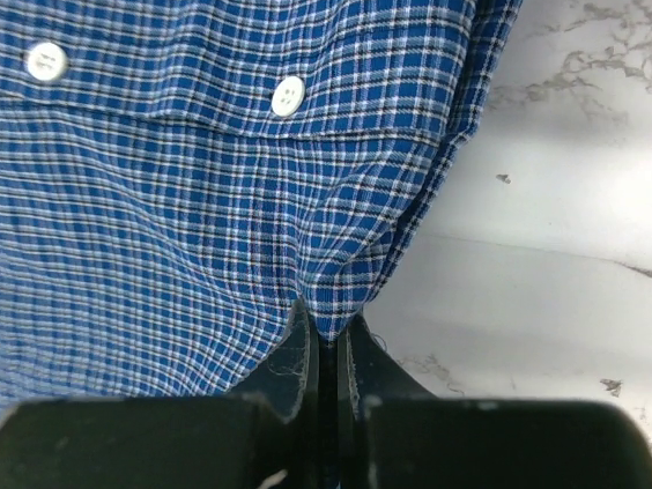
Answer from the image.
How much distance separates the camera from point (367, 187)?
Options: 12.7 cm | 7.5 cm | 4.4 cm | 21.7 cm
12.7 cm

Does the camera see point (91, 458) from a shorter distance than point (588, 46)?
Options: No | Yes
Yes

does point (437, 368) sit closer to the lens than point (53, 171) does
Options: Yes | No
No

distance from camera to point (177, 142)?
Options: 15.5 cm | 26.0 cm | 43.5 cm | 9.3 cm
15.5 cm

